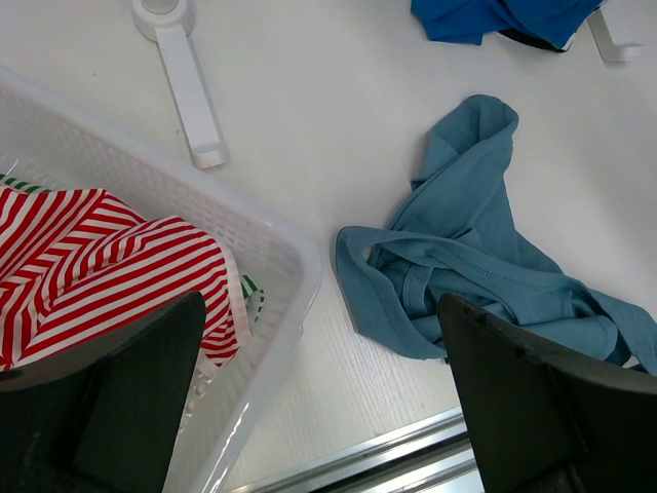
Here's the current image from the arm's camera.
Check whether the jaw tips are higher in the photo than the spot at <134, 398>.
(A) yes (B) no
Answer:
A
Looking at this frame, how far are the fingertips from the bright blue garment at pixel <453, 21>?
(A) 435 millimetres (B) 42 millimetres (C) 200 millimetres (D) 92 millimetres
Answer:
A
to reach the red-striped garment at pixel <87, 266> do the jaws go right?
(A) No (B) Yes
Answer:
A
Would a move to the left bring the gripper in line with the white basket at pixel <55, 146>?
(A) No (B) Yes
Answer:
B
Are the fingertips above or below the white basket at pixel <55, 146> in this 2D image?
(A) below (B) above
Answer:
A
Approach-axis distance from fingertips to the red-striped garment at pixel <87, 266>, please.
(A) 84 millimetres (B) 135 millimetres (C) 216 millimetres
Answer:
A
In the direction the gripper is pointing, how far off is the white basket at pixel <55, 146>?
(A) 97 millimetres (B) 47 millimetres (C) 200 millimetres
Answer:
C
